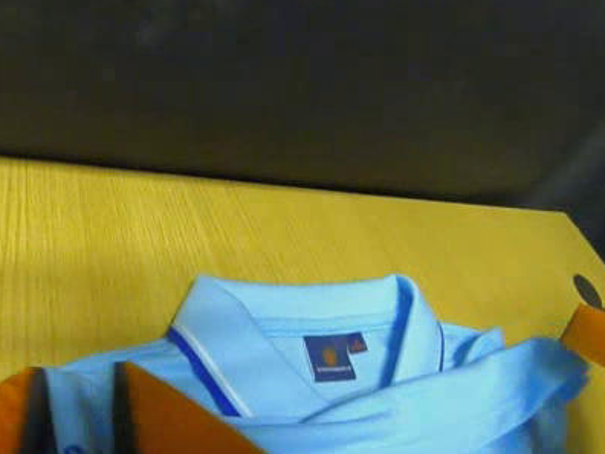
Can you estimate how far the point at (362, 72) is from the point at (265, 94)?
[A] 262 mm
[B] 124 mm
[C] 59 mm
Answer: [C]
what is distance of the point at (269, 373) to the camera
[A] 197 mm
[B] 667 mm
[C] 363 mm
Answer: [A]
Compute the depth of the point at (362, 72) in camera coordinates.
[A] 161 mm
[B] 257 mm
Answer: [B]
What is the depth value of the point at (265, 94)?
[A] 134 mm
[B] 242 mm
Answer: [B]
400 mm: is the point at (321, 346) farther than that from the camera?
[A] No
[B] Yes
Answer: [A]
